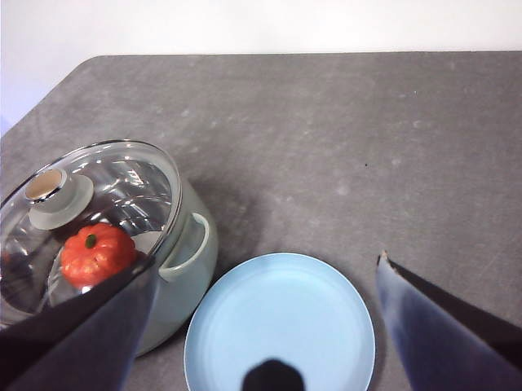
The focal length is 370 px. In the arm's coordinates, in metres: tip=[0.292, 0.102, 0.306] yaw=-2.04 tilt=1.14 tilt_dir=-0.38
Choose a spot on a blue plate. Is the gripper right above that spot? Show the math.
Blue plate: pixel (277, 318)
Spot straight below the gripper: below the picture
Gap right in the picture: about -0.038 m
Gap up in the picture: about 0.113 m
Picture right, in the arm's axes = (cos(yaw), sin(yaw)) = (cos(-2.04), sin(-2.04)) = (-0.452, -0.892)
Picture up, in the arm's axes = (-sin(yaw), cos(yaw)) = (0.892, -0.452)
Move = gap right * picture right + gap up * picture up = -0.038 * (-0.452, -0.892) + 0.113 * (0.892, -0.452) = (0.118, -0.017) m
Target = tip + move = (0.292, 0.102) + (0.118, -0.017) = (0.410, 0.085) m
Length of the move = sqrt(0.118^2 + (-0.017)^2) = 0.119 m
Lined up (within 0.02 m)? 0.119 >= 0.02, so no
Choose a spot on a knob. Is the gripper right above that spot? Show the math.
Knob: pixel (59, 198)
Spot straight below the gripper: below the picture
Gap right in the picture: about -0.221 m
Gap up in the picture: about 0.167 m
Picture right, in the arm's axes = (cos(yaw), sin(yaw)) = (cos(-2.04), sin(-2.04)) = (-0.452, -0.892)
Picture up, in the arm's axes = (-sin(yaw), cos(yaw)) = (0.892, -0.452)
Move = gap right * picture right + gap up * picture up = -0.221 * (-0.452, -0.892) + 0.167 * (0.892, -0.452) = (0.249, 0.122) m
Target = tip + move = (0.292, 0.102) + (0.249, 0.122) = (0.541, 0.224) m
Length of the move = sqrt(0.249^2 + 0.122^2) = 0.277 m
Lined up (within 0.02 m)? 0.277 >= 0.02, so no
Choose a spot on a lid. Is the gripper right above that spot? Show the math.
Lid: pixel (122, 175)
Spot straight below the gripper: below the picture
Gap right in the picture: about -0.217 m
Gap up in the picture: about 0.268 m
Picture right, in the arm's axes = (cos(yaw), sin(yaw)) = (cos(-2.04), sin(-2.04)) = (-0.452, -0.892)
Picture up, in the arm's axes = (-sin(yaw), cos(yaw)) = (0.892, -0.452)
Move = gap right * picture right + gap up * picture up = -0.217 * (-0.452, -0.892) + 0.268 * (0.892, -0.452) = (0.337, 0.072) m
Target = tip + move = (0.292, 0.102) + (0.337, 0.072) = (0.629, 0.174) m
Length of the move = sqrt(0.337^2 + 0.072^2) = 0.345 m
Lined up (within 0.02 m)? 0.345 >= 0.02, so no
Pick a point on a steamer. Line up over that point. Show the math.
Steamer: pixel (184, 276)
Spot straight below the gripper: below the picture
Gap right in the picture: about -0.121 m
Gap up in the picture: about 0.125 m
Picture right, in the arm's axes = (cos(yaw), sin(yaw)) = (cos(-2.04), sin(-2.04)) = (-0.452, -0.892)
Picture up, in the arm's axes = (-sin(yaw), cos(yaw)) = (0.892, -0.452)
Move = gap right * picture right + gap up * picture up = -0.121 * (-0.452, -0.892) + 0.125 * (0.892, -0.452) = (0.166, 0.051) m
Target = tip + move = (0.292, 0.102) + (0.166, 0.051) = (0.458, 0.153) m
Length of the move = sqrt(0.166^2 + 0.051^2) = 0.174 m
Lined up before the move (within 0.02 m)? 0.174 >= 0.02, so no
